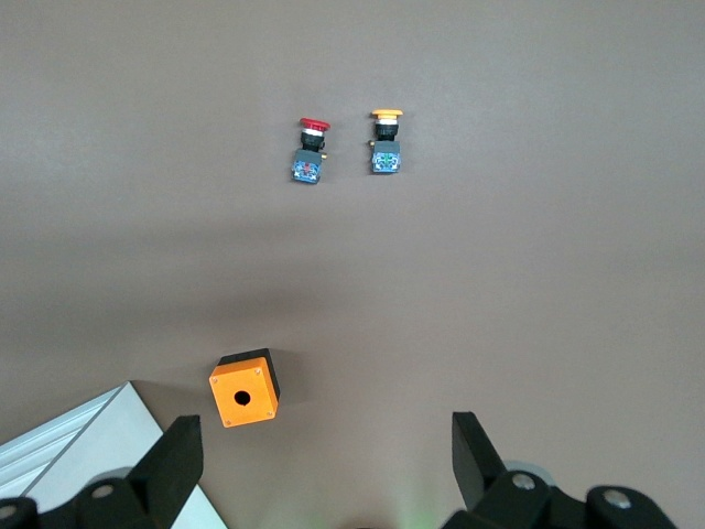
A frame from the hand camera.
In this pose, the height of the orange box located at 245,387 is 0.062 m.
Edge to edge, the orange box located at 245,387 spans 0.082 m.
